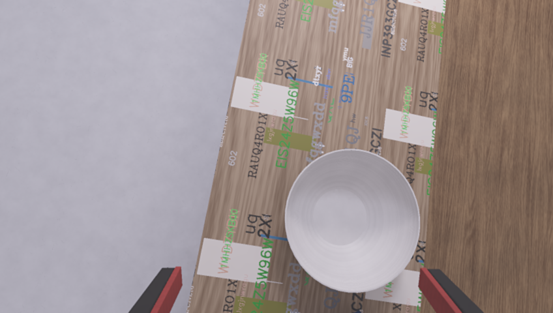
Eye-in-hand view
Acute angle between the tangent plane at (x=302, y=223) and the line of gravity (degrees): 53
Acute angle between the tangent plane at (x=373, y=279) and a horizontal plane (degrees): 63
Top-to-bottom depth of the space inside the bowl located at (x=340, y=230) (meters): 0.049
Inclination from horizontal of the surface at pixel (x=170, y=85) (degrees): 0
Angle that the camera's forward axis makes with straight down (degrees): 12
